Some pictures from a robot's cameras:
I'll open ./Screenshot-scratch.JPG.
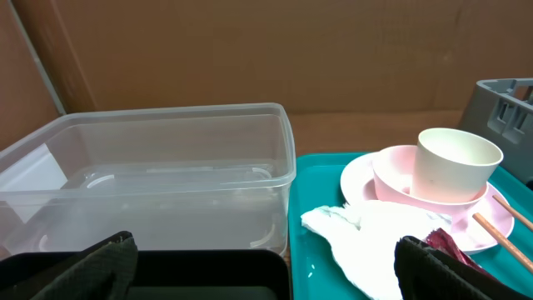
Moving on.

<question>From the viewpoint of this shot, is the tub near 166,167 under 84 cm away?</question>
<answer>yep</answer>
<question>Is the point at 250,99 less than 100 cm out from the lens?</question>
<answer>yep</answer>
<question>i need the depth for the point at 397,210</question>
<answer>29 cm</answer>
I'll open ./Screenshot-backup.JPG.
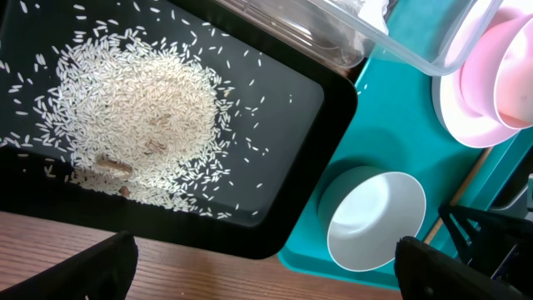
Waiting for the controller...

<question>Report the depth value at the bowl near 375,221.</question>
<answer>34 cm</answer>
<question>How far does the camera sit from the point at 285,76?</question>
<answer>25 cm</answer>
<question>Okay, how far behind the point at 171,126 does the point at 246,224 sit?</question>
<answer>6 cm</answer>
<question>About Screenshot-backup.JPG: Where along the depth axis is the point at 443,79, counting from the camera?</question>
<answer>29 cm</answer>
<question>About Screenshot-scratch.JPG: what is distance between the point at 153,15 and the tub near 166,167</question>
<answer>32 cm</answer>
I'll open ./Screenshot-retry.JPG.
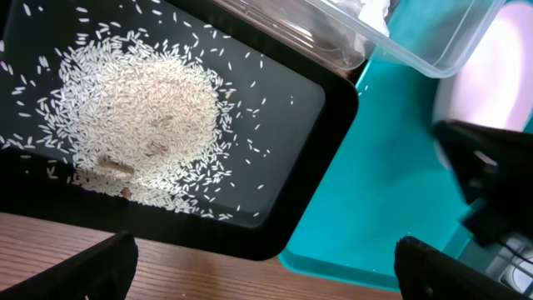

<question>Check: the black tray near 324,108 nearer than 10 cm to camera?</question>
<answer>nope</answer>
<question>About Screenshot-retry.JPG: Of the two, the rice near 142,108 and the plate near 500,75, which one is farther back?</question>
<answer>the plate</answer>
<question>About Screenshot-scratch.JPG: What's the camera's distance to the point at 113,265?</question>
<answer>8 cm</answer>
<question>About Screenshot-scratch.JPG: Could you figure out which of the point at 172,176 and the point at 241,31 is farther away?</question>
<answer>the point at 241,31</answer>
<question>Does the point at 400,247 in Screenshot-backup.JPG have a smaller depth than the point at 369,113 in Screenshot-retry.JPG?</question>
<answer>yep</answer>
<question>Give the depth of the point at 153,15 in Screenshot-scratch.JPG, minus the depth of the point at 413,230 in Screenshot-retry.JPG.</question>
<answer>16 cm</answer>
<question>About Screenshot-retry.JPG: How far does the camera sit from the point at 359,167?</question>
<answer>31 cm</answer>
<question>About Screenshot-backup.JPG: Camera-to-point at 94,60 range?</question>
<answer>20 cm</answer>
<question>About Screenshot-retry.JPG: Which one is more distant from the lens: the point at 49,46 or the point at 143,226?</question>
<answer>the point at 143,226</answer>
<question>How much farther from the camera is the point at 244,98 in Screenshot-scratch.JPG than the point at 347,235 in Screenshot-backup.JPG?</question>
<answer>28 cm</answer>
